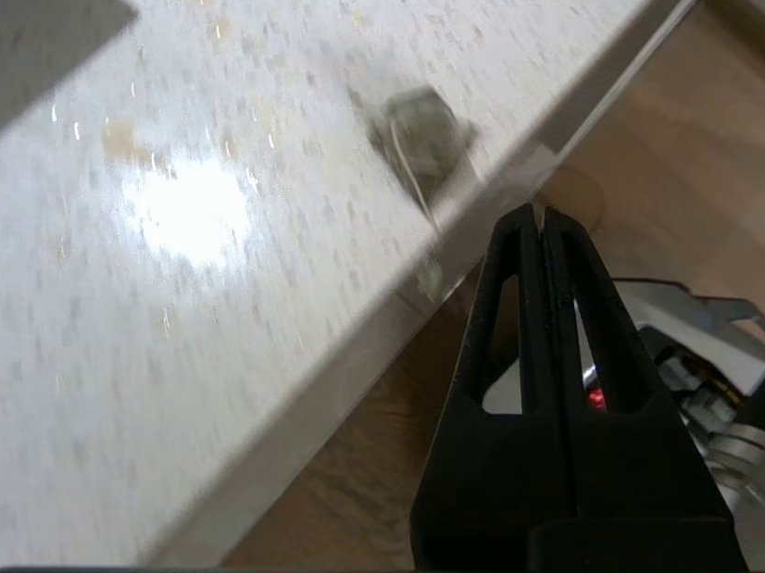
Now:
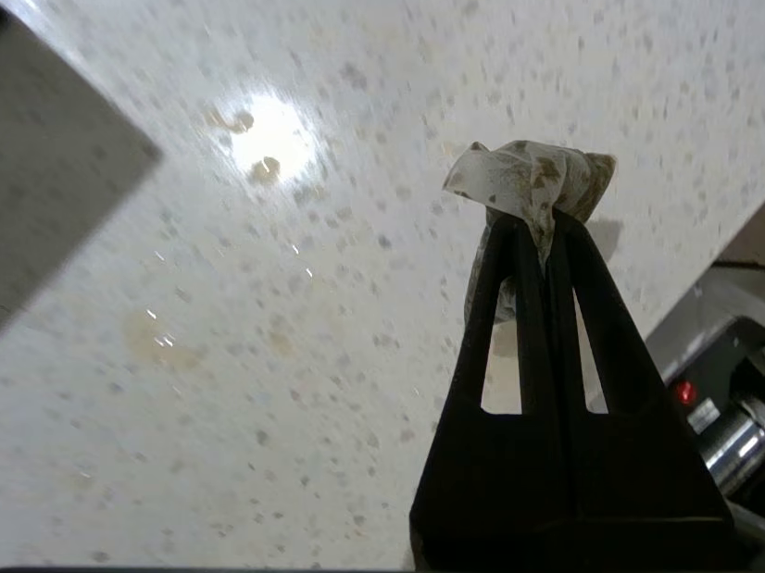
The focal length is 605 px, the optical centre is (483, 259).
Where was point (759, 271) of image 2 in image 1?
[656, 285]
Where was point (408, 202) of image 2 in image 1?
[328, 52]
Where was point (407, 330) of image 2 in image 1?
[328, 139]
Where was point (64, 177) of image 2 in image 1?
[59, 25]
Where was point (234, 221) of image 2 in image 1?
[194, 60]
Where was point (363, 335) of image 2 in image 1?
[294, 142]
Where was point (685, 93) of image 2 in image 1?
out of view
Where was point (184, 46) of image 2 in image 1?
out of view
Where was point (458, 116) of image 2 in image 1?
out of view
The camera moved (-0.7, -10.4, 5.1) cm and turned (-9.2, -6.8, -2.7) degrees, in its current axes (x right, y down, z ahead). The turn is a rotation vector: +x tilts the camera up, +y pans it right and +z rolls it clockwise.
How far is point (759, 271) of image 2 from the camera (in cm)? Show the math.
In image 1: (656, 285)
Lens distortion: small
Corrected for the turn = (656, 285) rotated by (9.2, 6.8, 2.7) degrees = (739, 197)
Parallax in y = 197 - 271 = -74 px
Pixels from centre = 197 - 259 = -62 px
Depth = (focal length * move down - pixels from centre * move ahead) / parallax = (605 * (-10.4) - (-62) * 5.1) / (-74) = (-6292 - (-316.2)) / (-74) = -5975.8 / (-74) = 80.8 cm
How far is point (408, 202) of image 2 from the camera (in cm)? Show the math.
In image 1: (328, 52)
Lens distortion: small
Corrected for the turn = (328, 52) rotated by (9.2, 6.8, 2.7) degrees = (407, -63)
Parallax in y = -63 - 202 = -265 px
Pixels from centre = -63 - 259 = -322 px
Depth = (focal length * move down - pixels from centre * move ahead) / parallax = (605 * (-10.4) - (-322) * 5.1) / (-265) = (-6292 - (-1642.2)) / (-265) = -4649.8 / (-265) = 17.5 cm
